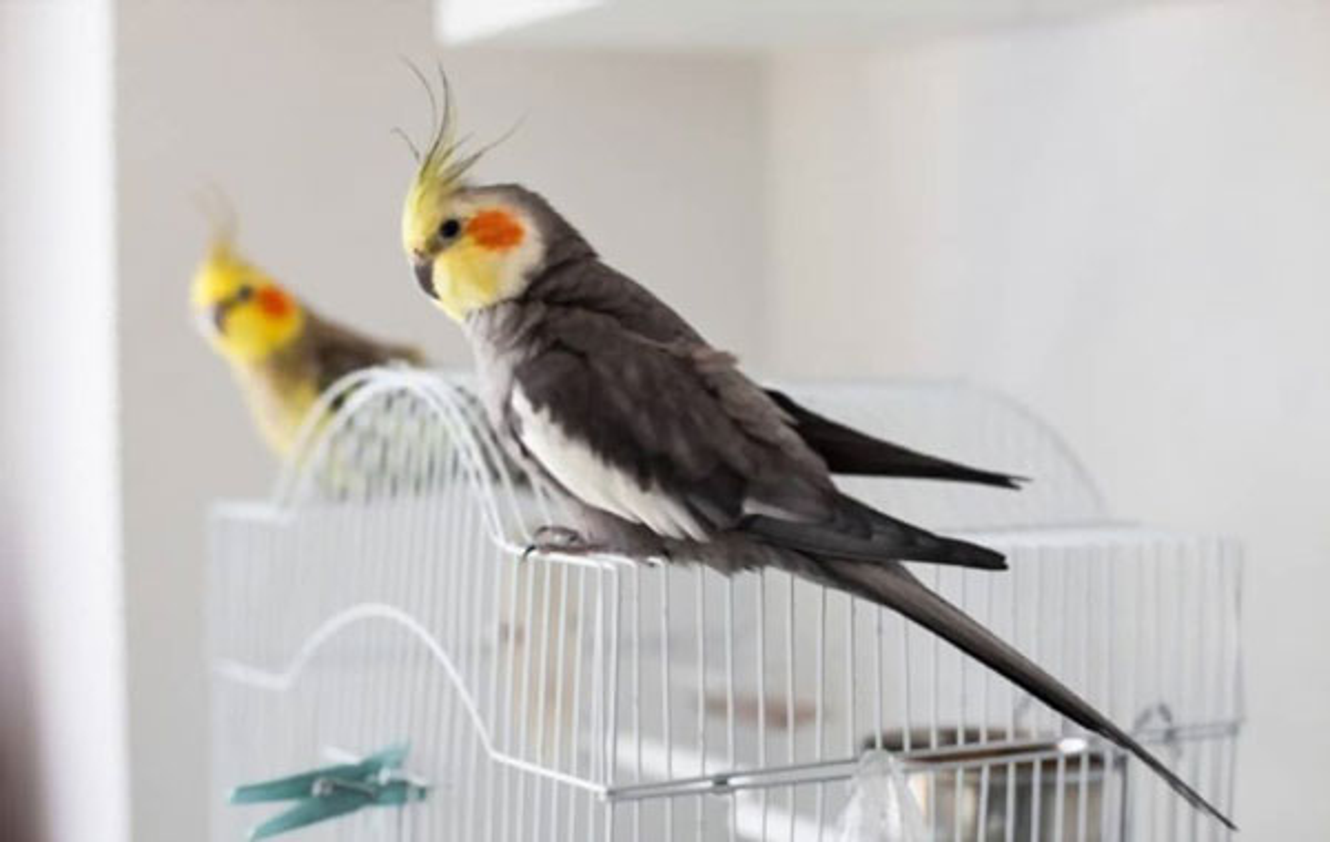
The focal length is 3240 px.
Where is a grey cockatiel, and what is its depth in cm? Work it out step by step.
Pixel: (677, 426)
Endpoints: (404, 220), (1222, 818)
Size in pixels = sqrt((1222 - 404)**2 + (818 - 220)**2) = 1013 px
True size ~ 31.0 cm
Depth = focal length * true size / size in pixels = 3240 * 31.0 / 1013 = 99.2 cm
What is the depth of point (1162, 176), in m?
1.436
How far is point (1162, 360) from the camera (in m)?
1.440
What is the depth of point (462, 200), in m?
0.987
